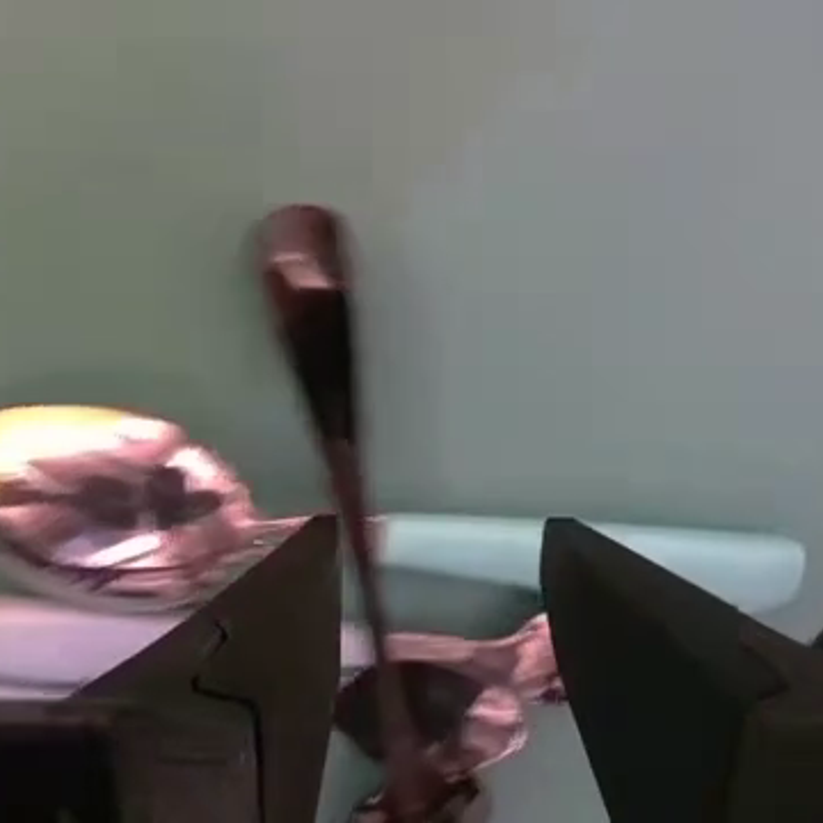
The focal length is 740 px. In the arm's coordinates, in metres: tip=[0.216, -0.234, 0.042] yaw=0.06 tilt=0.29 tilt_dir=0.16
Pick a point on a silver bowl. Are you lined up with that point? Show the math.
Silver bowl: at (88, 485)
Going straight down, the gripper lands at: (364, 443)
Error right in the image ≈ -0.053 m
Error up in the image ≈ -0.003 m
Image right, in the arm's axes = (cos(yaw), sin(yaw)) = (cos(0.06), sin(0.06)) = (0.998, 0.060)
Image up, in the arm's axes = (-sin(yaw), cos(yaw)) = (-0.060, 0.998)
Move = error right × image right + error up × image up = -0.053 × (0.998, 0.060) + (-0.003) × (-0.060, 0.998) = (-0.053, -0.006) m
New position = tip + move = (0.216, -0.234) + (-0.053, -0.006) = (0.163, -0.240) m
Length of the move = √((-0.053)² + (-0.006)²) = 0.053 m
Lined up (within 0.02 m)? 0.053 ≥ 0.02, so no
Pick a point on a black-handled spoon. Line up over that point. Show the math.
Black-handled spoon: at (318, 344)
Going straight down, the gripper lands at: (364, 443)
Error right in the image ≈ -0.009 m
Error up in the image ≈ 0.022 m
Image right, in the arm's axes = (cos(yaw), sin(yaw)) = (cos(0.06), sin(0.06)) = (0.998, 0.060)
Image up, in the arm's axes = (-sin(yaw), cos(yaw)) = (-0.060, 0.998)
Move = error right × image right + error up × image up = -0.009 × (0.998, 0.060) + 0.022 × (-0.060, 0.998) = (-0.010, 0.021) m
New position = tip + move = (0.216, -0.234) + (-0.010, 0.021) = (0.206, -0.213) m
Length of the move = √((-0.010)² + 0.021²) = 0.023 m
Lined up already (within 0.02 m)? 0.023 ≥ 0.02, so no
